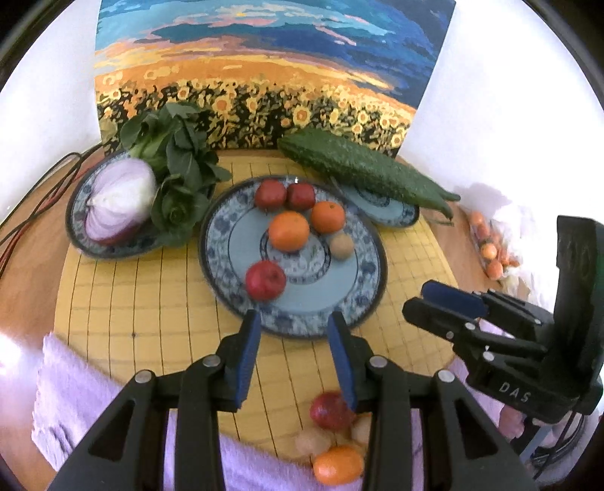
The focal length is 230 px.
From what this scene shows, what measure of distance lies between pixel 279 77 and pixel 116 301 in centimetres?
30.1

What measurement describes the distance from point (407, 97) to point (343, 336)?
39.8cm

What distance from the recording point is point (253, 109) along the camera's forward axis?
250 mm

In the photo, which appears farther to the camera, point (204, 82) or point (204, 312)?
point (204, 82)

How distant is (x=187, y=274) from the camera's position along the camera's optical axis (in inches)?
7.08

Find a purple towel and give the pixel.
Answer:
(76, 378)

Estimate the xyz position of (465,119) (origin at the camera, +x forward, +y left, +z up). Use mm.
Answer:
(282, -326, 260)

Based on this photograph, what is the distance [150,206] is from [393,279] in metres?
0.245

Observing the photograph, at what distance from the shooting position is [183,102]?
193 millimetres

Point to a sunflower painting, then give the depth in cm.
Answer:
(264,76), 21.7 cm

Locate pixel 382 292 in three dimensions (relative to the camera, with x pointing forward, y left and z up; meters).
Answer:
(0.195, -0.082, -0.031)

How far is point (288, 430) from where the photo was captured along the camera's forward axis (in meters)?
0.135

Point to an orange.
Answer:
(338, 465)

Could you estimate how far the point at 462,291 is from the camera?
0.463 ft

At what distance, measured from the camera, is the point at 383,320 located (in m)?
0.204

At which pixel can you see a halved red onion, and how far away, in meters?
(121, 200), 0.143 meters

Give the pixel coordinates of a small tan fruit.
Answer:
(342, 246)

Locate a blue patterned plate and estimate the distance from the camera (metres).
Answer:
[340, 291], 0.202 metres

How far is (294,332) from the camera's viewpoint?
16.3 cm

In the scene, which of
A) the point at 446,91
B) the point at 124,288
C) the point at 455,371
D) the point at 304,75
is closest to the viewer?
the point at 124,288

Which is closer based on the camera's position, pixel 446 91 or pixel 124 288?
pixel 124 288

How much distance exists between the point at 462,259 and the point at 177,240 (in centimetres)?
39.2

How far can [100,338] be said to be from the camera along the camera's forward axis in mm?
129
